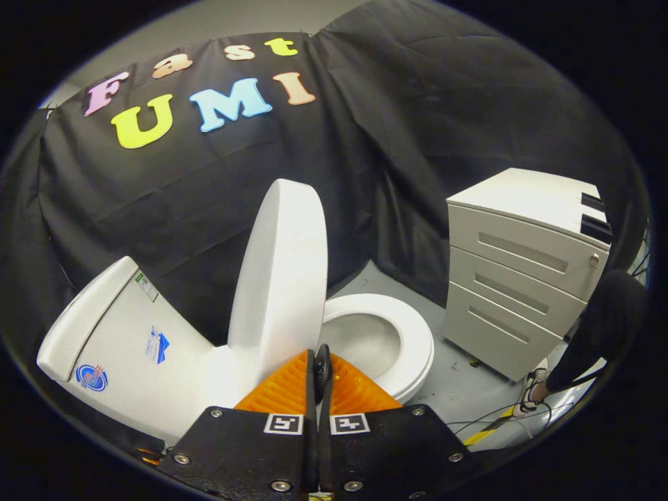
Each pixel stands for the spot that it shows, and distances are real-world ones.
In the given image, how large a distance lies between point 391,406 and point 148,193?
3.620 feet

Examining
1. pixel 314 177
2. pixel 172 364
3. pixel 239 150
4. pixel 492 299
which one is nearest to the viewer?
pixel 172 364

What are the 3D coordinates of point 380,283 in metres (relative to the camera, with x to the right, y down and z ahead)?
(0.274, 0.219, 1.272)

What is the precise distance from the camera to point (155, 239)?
2.491 feet

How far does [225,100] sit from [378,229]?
122.7 cm

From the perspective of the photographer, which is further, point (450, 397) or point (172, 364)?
point (450, 397)

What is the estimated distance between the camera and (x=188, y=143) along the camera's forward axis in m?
0.744

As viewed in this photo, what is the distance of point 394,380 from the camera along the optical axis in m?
0.301

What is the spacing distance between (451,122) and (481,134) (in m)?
0.151

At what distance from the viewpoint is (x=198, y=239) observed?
881 millimetres

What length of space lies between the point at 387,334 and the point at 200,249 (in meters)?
0.882

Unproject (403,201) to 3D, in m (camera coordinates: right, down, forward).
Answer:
(0.387, -0.310, 1.171)

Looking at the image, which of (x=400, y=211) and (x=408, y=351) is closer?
(x=408, y=351)

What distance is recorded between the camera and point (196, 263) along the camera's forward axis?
897mm

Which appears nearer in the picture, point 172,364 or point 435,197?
point 172,364

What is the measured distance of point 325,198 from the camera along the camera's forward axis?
46.82 inches

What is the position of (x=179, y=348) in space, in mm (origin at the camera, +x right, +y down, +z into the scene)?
(-307, 225, 326)

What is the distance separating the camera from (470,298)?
517 millimetres

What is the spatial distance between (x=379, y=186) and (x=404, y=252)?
1.521 feet

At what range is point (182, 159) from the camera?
750 mm

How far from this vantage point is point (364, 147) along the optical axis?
1.146 meters

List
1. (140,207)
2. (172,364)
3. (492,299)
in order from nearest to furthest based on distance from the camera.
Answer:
1. (172,364)
2. (492,299)
3. (140,207)

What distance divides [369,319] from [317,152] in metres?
1.018
